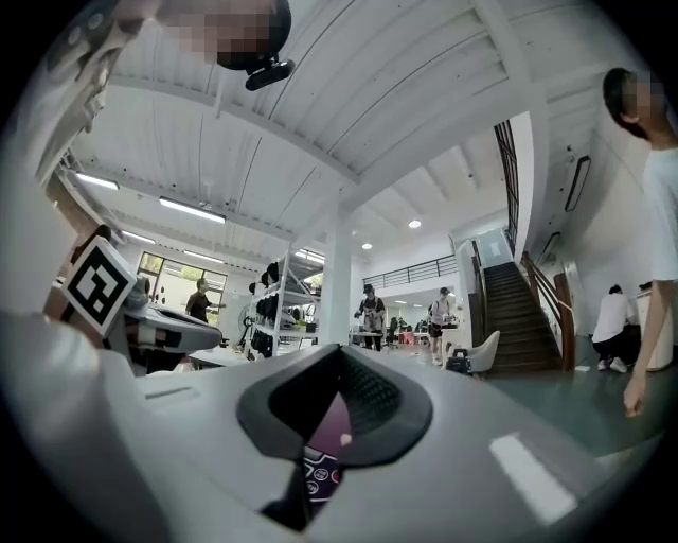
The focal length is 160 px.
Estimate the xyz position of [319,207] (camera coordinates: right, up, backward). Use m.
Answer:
(-0.390, 0.945, -2.434)

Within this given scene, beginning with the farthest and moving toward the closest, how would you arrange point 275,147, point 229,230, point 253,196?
point 229,230 > point 253,196 > point 275,147

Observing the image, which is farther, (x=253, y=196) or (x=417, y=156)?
(x=253, y=196)

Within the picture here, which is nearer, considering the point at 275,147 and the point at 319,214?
the point at 275,147

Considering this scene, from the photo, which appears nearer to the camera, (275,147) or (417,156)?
(417,156)

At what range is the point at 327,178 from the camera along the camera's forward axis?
74.86 inches

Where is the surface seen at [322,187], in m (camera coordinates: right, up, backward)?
(-0.292, 1.089, -2.040)

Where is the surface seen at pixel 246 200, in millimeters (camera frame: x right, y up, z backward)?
(-1597, 1074, -2261)

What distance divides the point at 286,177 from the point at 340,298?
1688mm

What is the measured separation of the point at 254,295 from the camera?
2.871 m

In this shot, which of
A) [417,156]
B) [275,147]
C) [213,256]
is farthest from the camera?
[213,256]

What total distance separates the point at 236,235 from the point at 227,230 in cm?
26.1

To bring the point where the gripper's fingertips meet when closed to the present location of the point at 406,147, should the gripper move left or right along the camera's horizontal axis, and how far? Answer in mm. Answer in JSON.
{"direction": "right", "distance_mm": 611}

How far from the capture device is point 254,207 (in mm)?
2415

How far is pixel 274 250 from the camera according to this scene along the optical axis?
13.206 feet

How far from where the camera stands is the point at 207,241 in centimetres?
350.0

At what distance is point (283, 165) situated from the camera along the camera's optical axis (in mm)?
1701

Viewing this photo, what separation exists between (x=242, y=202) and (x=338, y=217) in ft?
5.698

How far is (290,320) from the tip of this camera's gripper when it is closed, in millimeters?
2124

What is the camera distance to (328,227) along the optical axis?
1.989 metres

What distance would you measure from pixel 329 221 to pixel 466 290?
7.583 feet

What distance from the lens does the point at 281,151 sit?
1.508 metres

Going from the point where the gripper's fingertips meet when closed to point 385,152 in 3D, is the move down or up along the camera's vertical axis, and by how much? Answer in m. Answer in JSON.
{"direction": "up", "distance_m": 1.299}

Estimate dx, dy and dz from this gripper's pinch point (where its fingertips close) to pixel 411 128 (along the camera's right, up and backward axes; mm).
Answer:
(664, 1392, -1084)

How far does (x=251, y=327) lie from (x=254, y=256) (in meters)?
2.628

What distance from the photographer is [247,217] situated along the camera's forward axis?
2.650 meters

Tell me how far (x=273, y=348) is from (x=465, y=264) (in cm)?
316.7
